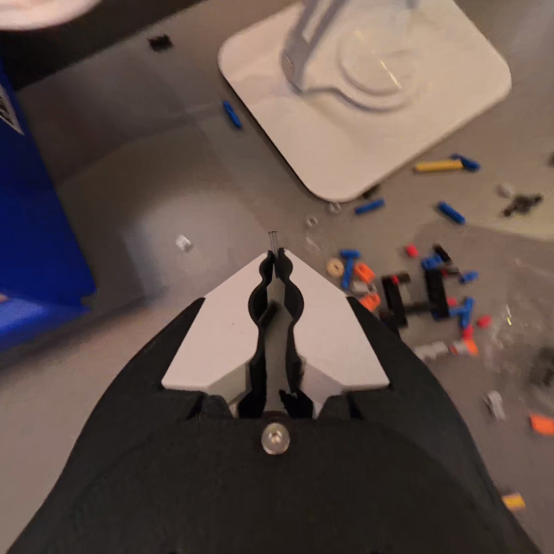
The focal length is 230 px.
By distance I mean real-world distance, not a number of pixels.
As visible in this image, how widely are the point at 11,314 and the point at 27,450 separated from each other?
0.340 feet

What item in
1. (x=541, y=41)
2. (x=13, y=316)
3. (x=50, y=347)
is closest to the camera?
(x=13, y=316)

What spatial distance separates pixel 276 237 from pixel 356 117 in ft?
0.40

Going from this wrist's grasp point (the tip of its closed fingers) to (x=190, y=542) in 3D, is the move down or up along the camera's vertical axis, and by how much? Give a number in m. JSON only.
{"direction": "down", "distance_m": 0.058}

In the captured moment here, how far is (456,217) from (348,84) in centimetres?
14.0

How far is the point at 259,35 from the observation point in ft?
0.64

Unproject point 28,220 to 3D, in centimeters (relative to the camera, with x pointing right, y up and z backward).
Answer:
(-12.3, 2.8, -11.5)

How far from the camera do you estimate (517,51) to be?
220 mm

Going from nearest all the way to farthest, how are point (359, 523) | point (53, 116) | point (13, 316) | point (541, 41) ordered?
1. point (359, 523)
2. point (13, 316)
3. point (53, 116)
4. point (541, 41)

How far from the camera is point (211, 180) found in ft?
0.59

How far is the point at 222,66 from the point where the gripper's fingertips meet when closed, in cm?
16.6

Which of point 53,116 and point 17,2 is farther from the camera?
point 53,116

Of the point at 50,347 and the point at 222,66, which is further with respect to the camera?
the point at 222,66

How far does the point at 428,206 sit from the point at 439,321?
93 millimetres

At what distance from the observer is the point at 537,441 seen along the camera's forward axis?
17.1 centimetres

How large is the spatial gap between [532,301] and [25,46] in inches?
17.59

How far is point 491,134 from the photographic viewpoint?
20.5 cm

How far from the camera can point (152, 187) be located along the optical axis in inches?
6.86

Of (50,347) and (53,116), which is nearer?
(50,347)

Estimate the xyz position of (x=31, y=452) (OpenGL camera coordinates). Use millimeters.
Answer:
(-153, -110, -145)

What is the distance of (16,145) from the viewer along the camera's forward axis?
0.460ft

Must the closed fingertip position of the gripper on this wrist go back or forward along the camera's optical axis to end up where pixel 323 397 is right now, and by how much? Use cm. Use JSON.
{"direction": "back", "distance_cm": 8.4}

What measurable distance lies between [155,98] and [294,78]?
11.0 centimetres

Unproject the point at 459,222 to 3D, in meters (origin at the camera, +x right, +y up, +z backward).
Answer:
(0.147, 0.044, -0.188)

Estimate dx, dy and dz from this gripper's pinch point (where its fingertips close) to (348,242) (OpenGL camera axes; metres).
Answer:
(0.055, 0.011, -0.029)

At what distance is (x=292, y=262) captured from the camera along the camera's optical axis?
0.385ft

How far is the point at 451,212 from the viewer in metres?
0.19
